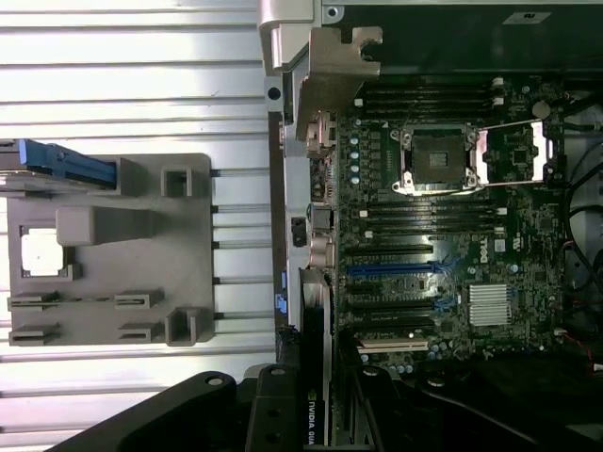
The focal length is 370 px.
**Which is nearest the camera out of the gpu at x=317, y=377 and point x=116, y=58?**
gpu at x=317, y=377

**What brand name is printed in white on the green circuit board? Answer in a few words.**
DELL

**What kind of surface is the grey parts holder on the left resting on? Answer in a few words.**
A silver, grooved metal surface

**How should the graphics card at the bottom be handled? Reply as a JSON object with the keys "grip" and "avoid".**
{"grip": "hold it by its edges or outer casing", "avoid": "touching the gold contacts or bending the board"}

